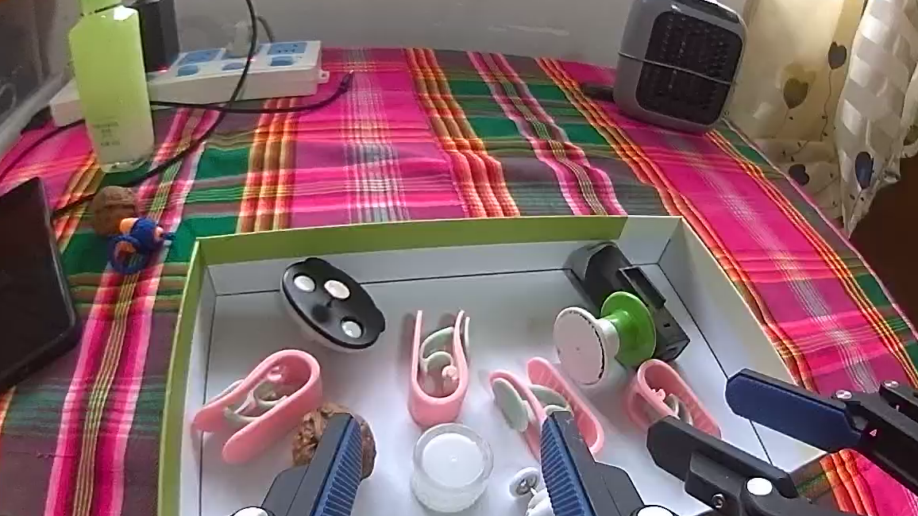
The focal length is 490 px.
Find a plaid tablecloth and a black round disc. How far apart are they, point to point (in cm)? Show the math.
Plaid tablecloth: at (372, 143), depth ≈ 31.9 cm
Black round disc: at (332, 306), depth ≈ 19.2 cm
Difference in the image plane ≈ 11.0 cm
Depth difference = 31.9 − 19.2 = 12.7 cm
Straight-line distance = √(difference in the image plane² + depth difference²) = √(11.0² + 12.7²) = 16.8 cm
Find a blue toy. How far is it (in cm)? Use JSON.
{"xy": [137, 242], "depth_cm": 20.9}
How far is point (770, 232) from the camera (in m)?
0.319
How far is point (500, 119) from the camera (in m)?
0.367
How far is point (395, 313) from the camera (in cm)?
21.6
